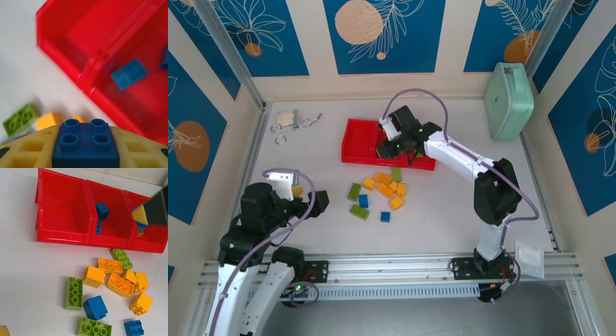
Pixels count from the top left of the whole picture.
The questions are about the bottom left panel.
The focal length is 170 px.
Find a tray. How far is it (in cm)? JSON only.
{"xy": [62, 236], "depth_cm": 37.4}
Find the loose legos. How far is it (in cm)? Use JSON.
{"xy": [120, 285], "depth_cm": 39.9}
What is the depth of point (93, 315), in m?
0.324
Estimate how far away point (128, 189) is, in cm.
67.0
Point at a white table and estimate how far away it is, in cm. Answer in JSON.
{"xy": [5, 275], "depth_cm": 32.3}
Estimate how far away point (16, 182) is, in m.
0.455
